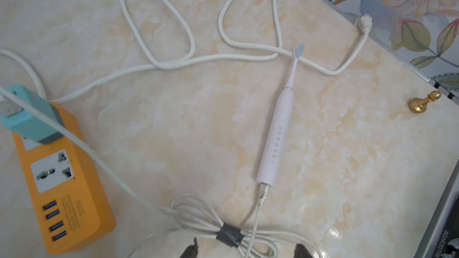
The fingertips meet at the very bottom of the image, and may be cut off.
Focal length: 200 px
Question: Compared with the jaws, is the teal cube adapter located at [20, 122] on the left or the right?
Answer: left

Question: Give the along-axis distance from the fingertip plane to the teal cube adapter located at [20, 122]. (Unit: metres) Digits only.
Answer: 0.106

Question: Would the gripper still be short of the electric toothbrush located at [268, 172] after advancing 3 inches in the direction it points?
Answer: Yes

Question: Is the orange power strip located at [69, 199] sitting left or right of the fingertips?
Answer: left

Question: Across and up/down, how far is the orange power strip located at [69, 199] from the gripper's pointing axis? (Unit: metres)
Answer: left 0.182 and down 0.049

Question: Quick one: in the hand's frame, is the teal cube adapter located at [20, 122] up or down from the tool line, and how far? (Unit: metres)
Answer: up 0.025

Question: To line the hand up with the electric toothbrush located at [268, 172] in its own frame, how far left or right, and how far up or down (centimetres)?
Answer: right 2.6 and down 5.0

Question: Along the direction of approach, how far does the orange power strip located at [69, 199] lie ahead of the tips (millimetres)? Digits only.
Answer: 95

